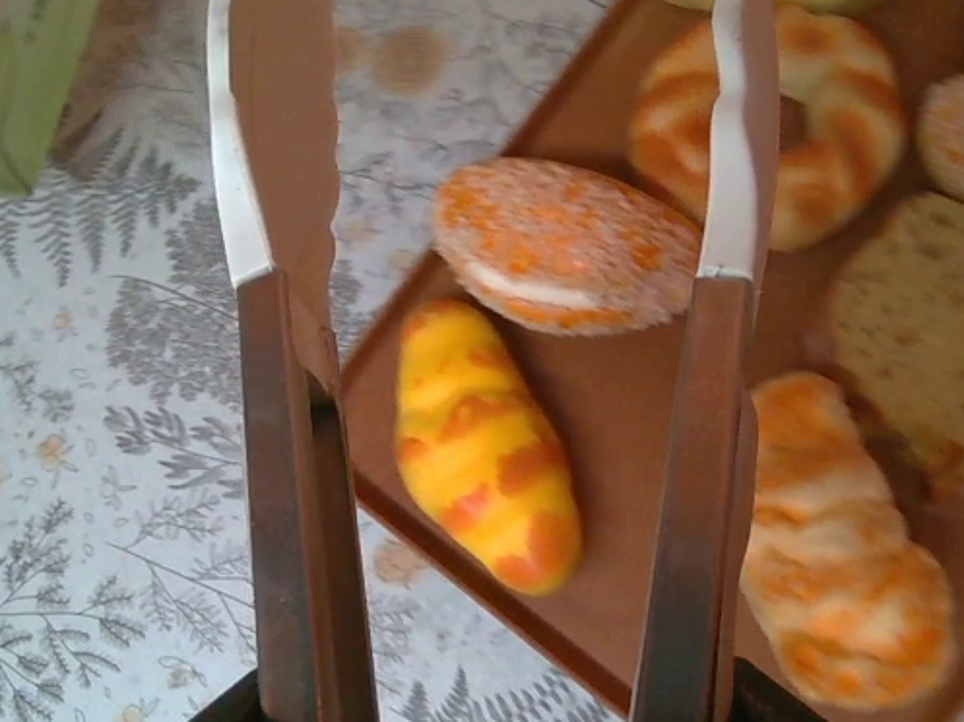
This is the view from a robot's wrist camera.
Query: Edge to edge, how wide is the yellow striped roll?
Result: 6.0 cm
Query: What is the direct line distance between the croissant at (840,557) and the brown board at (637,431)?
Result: 9.4 cm
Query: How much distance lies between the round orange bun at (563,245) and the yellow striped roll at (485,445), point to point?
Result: 7.7 cm
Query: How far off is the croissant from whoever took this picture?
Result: 23.9 cm
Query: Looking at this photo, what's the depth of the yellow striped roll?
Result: 27.8 cm
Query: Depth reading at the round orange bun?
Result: 27.0 cm
